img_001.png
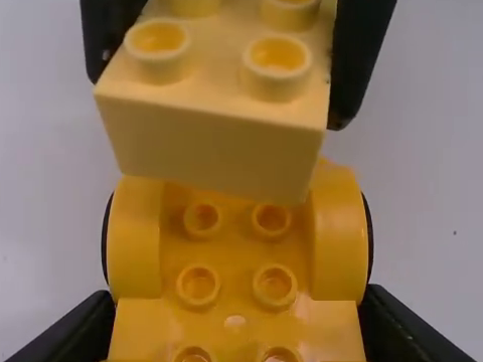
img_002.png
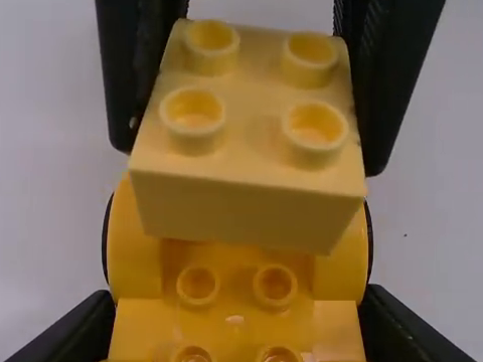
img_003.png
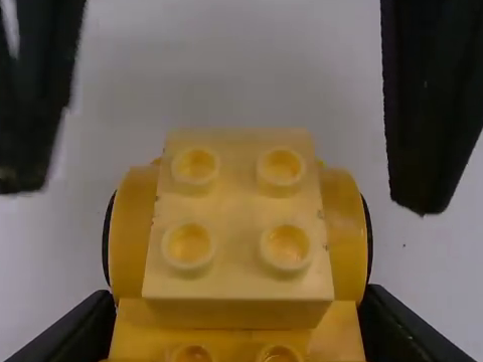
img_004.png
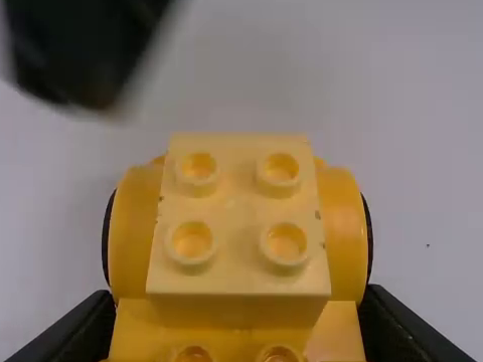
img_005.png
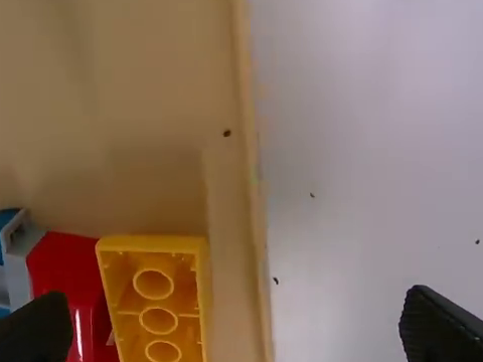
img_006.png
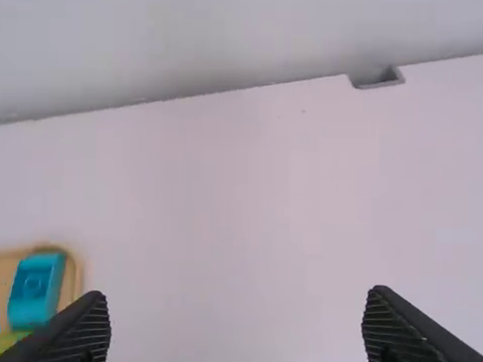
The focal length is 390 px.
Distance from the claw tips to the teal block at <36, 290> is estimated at twenty-eight centimetres.
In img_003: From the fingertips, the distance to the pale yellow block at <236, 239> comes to four centimetres.
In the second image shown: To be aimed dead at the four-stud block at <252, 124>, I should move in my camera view up.
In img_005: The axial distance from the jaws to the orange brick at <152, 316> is three centimetres.
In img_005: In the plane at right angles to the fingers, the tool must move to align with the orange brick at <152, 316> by three centimetres left and three centimetres down.
